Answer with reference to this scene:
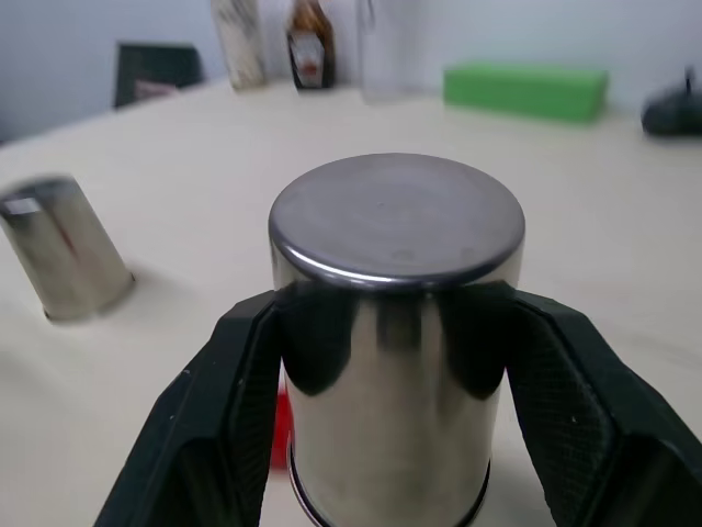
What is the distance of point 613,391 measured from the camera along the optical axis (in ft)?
0.20

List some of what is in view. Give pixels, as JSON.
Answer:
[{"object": "cup", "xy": [396, 329]}]

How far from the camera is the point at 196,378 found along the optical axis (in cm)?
6.6

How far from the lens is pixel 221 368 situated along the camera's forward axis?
2.66 inches

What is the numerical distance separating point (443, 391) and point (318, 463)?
3.4 centimetres

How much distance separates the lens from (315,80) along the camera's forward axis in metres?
0.69

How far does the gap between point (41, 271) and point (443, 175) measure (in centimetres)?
26.0

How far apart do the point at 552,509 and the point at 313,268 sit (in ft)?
0.19

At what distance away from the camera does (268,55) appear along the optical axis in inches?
30.98

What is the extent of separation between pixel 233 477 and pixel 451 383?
0.04m

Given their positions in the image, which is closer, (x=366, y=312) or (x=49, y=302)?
(x=366, y=312)

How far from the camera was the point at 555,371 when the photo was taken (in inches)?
2.81

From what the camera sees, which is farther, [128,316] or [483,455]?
[128,316]

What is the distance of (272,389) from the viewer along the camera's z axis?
8.2 cm

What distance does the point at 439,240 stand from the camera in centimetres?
7.6

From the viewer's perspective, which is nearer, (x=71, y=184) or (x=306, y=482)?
(x=306, y=482)

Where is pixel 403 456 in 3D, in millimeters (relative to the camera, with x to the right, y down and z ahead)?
(11, 37, 84)

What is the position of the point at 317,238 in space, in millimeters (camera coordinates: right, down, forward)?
(-5, -4, 76)
